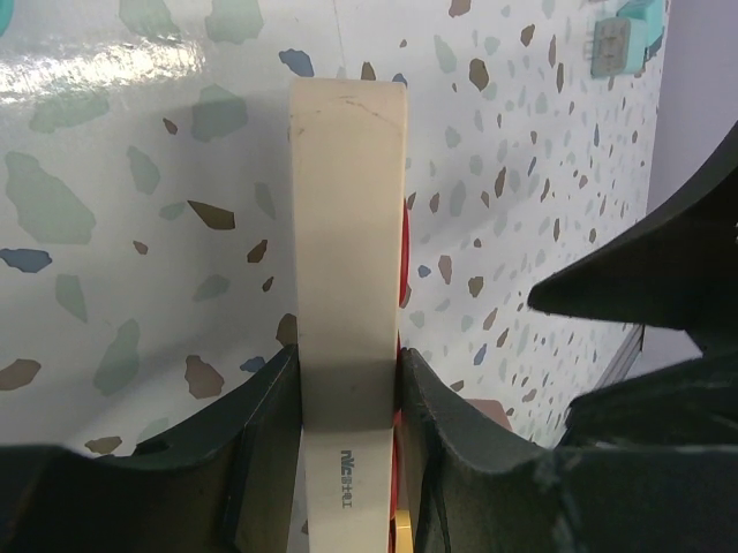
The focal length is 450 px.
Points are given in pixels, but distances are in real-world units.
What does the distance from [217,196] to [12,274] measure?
0.061 metres

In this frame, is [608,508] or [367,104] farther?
[367,104]

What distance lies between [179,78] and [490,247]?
217 mm

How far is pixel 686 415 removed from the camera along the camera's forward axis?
0.139 m

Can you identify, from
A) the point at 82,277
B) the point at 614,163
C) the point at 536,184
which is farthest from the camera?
the point at 614,163

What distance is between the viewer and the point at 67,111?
0.117m

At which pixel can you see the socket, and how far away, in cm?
(347, 230), 11.4 cm

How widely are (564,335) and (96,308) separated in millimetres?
419

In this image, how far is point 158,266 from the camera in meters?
0.142

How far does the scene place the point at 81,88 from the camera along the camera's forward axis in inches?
4.64

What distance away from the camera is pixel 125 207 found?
132 millimetres

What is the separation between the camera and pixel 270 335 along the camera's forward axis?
0.593 ft

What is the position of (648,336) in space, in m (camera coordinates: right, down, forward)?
(0.437, 0.091, 0.715)

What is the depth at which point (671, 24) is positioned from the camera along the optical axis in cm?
51.5

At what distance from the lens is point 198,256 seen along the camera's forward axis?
5.98 inches

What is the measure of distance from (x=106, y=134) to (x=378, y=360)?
0.099 m

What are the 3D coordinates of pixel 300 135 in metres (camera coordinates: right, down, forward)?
(-0.018, -0.034, 0.106)

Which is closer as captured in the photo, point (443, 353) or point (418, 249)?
point (418, 249)
